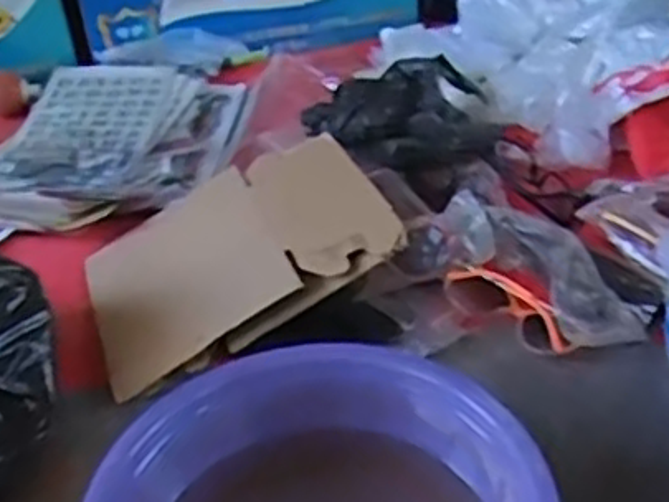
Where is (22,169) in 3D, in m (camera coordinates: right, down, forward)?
(-0.353, -0.092, 1.067)

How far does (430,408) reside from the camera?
2.220ft

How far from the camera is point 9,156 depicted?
109.5 cm

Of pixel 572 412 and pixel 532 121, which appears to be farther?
pixel 532 121

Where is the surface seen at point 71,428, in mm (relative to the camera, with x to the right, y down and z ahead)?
(-220, 149, 793)

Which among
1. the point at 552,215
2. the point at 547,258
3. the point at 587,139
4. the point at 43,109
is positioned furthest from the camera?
the point at 43,109

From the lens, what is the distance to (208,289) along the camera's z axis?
85.5 cm

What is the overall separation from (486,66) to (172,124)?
38.8 cm

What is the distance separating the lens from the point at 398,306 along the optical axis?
0.877m

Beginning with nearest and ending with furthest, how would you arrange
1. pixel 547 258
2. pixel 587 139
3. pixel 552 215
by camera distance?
pixel 547 258, pixel 552 215, pixel 587 139

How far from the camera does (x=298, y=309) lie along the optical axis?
0.806 m

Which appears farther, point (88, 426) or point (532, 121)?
point (532, 121)

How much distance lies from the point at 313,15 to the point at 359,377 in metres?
0.726

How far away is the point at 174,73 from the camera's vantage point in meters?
1.247

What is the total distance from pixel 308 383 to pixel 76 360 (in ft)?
0.939

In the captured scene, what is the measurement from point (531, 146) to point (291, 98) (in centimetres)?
31.3

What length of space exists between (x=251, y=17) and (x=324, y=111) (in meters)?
0.312

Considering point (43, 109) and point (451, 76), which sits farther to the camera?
point (43, 109)

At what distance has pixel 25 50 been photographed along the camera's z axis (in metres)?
1.274

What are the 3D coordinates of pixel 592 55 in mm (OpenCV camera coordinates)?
(293, -222, 1092)

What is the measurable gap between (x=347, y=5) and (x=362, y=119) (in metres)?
0.324

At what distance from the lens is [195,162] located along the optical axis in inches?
43.78

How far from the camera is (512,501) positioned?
0.616 m
